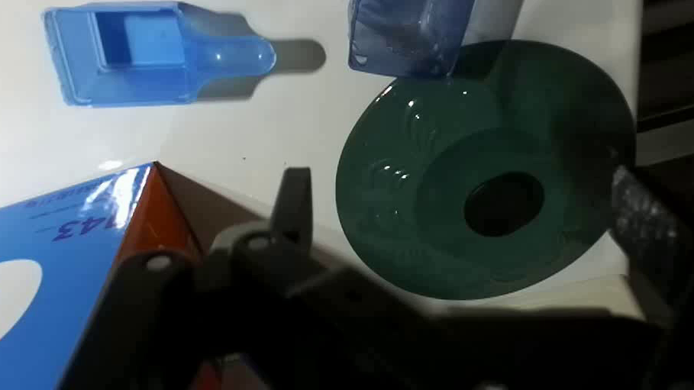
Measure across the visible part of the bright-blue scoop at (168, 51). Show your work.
Physical size ≈ 12.9 cm
Endpoints: (52, 56), (272, 48)
Size in pixels = √((272 - 52)² + (56 - 48)²) = 220 px
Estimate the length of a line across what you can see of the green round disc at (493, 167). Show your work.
Physical size ≈ 24.5 cm
Endpoints: (348, 238), (626, 103)
Size in pixels = √((626 - 348)² + (238 - 103)²) = 309 px
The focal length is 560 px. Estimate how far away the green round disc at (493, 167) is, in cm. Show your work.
Depth = focal length × physical size / size in pixels = 560 × 24.5 / 309 = 44.4 cm
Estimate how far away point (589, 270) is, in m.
0.511
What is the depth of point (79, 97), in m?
0.348
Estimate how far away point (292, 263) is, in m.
0.109
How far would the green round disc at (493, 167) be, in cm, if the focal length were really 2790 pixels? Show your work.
Depth = focal length × physical size / size in pixels = 2790 × 24.5 / 309 = 221.2 cm
